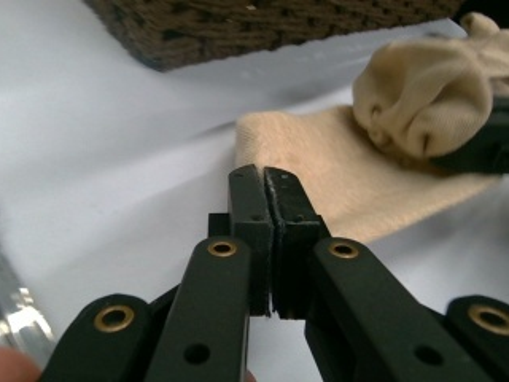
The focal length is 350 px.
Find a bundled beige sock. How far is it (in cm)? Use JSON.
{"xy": [353, 150], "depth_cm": 15.2}
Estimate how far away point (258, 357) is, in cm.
9.9
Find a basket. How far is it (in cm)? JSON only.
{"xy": [175, 34], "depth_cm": 14.4}
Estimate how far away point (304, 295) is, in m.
0.078
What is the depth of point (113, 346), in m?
0.053
